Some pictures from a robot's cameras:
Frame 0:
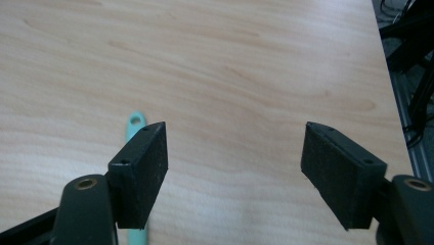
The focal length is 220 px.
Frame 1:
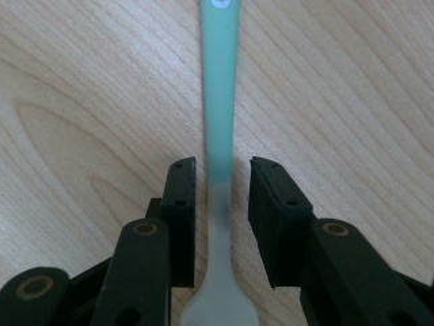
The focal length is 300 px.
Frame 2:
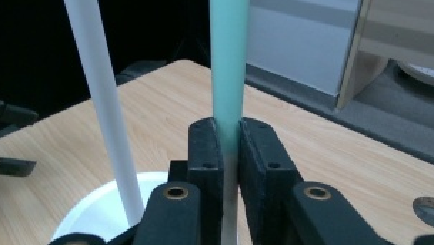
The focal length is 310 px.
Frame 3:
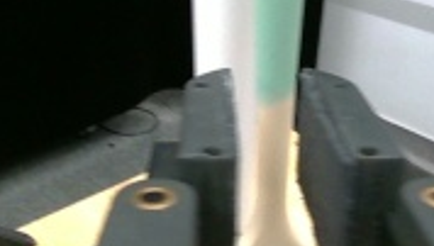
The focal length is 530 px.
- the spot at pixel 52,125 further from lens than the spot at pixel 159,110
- no
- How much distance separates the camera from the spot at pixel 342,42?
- 1763 mm
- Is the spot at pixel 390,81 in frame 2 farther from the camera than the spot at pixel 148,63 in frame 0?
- yes
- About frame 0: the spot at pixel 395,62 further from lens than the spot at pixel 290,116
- yes
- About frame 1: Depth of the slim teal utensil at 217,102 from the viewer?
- 115 mm
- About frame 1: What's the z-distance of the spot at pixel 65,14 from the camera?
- 108 mm
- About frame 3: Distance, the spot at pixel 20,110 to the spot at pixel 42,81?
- 102 mm
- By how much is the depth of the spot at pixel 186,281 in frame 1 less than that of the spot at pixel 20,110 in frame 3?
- 1421 mm
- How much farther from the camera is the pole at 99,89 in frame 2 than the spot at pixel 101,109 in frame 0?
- 37 mm
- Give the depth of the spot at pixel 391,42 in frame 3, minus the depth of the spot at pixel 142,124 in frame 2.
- 1096 mm
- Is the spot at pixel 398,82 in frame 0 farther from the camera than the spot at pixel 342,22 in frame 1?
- yes
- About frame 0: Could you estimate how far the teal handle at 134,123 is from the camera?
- 173 mm
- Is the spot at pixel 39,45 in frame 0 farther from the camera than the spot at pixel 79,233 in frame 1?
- yes
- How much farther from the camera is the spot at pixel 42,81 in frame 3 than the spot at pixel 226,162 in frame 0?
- 1343 mm
